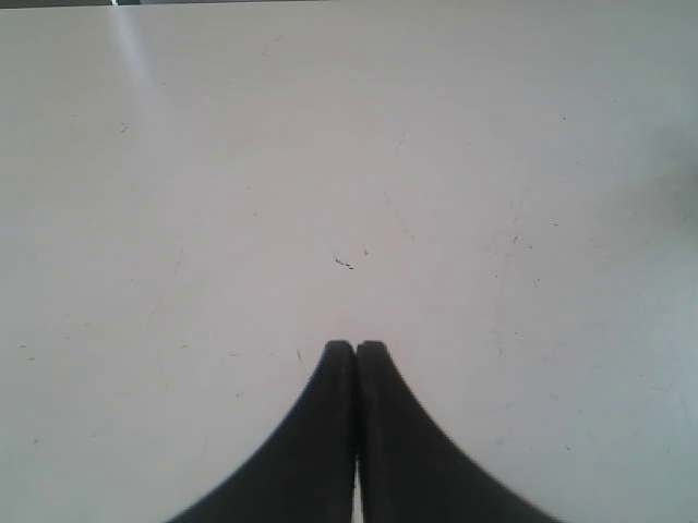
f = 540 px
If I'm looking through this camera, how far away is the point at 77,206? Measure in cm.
35.8 centimeters
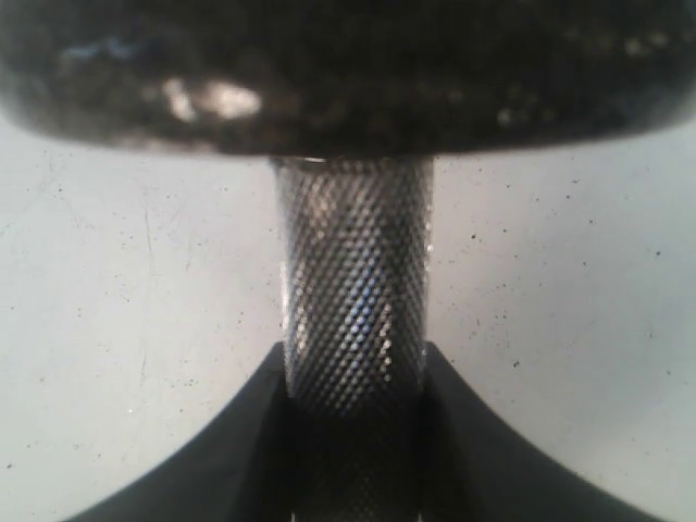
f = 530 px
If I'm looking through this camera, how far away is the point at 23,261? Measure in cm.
17.3 centimeters
